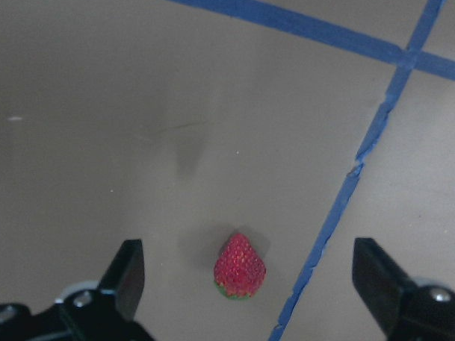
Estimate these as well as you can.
- the strawberry from fingertips, gripper axes (metres): left by 0.002, down by 0.036, forward by 0.043
